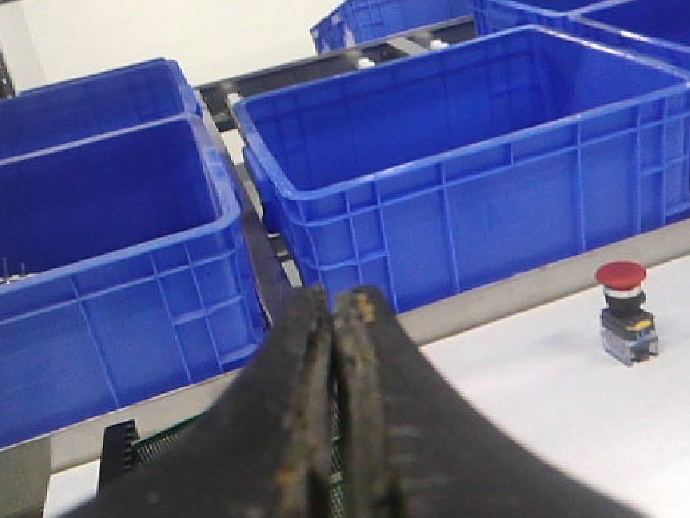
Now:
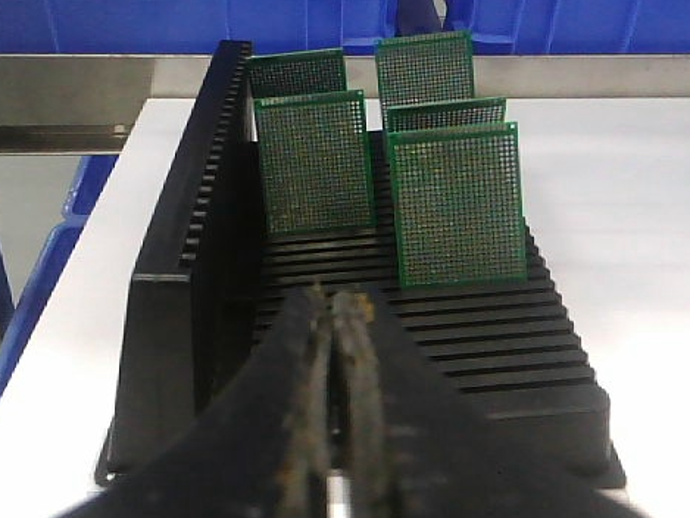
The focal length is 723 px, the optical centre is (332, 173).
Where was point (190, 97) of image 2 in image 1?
[93, 460]
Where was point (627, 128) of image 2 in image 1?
[485, 355]
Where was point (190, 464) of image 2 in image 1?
on the gripper
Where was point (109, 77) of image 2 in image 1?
[9, 467]
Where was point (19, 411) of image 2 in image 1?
out of view
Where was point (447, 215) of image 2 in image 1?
out of view
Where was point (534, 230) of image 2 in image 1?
hidden
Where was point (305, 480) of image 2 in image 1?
on the gripper
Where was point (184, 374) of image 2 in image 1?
out of view
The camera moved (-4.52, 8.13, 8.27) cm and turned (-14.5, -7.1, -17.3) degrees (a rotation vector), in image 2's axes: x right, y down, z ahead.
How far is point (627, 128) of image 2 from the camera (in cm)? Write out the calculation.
Same point in image 1: (485, 355)
Lens distortion: small
Without the rotation = (485, 355) rotated by (14.5, 7.1, 17.3) degrees = (539, 223)
Disparity in y = 223 - 128 = 95 px
Pixels from centre = 223 - 173 = 50 px
Depth = (focal length × move down - pixels from centre × move ahead) / disparity = (723 × 8.13 - 50 × 8.27) / 95 = (5877.99 - 413.5) / 95 = 5464.49 / 95 = 57.5 cm
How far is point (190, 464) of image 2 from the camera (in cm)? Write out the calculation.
Same point in image 1: it moves with the camera, so can't triangulate
Depth by eye ≈ 6.5 cm
